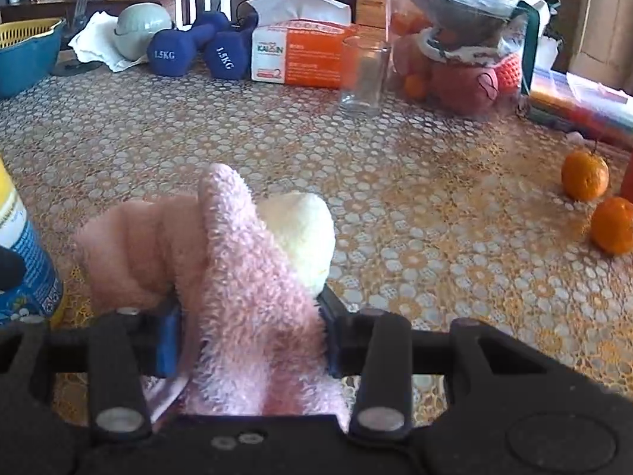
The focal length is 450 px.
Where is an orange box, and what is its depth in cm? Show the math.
Location: (298, 52)
Endpoints: (299, 85), (306, 20)
Size in pixels = sqrt((306 - 299)^2 + (85 - 20)^2) = 65 px
Real size: about 8.0 cm
Depth = focal length * real size / size in pixels = 450 * 8.0 / 65 = 55.4 cm
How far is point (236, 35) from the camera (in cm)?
53.0
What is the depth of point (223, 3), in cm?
191.1
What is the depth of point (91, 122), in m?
0.453
